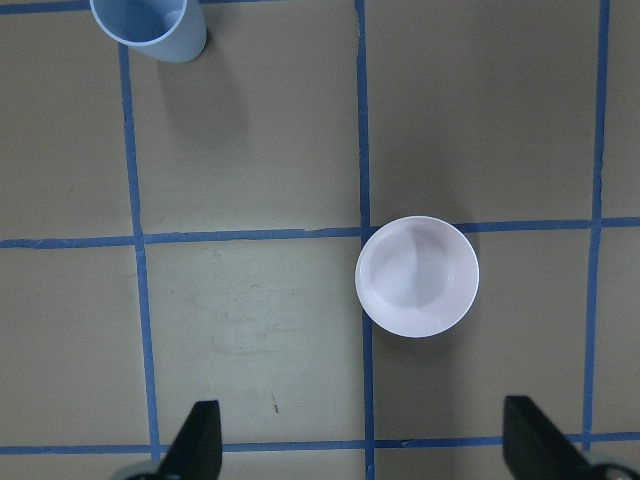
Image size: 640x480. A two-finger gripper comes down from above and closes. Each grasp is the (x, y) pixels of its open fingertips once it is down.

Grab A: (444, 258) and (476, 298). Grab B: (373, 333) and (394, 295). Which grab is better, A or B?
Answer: B

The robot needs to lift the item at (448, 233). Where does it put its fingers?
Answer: [[427, 281], [476, 314]]

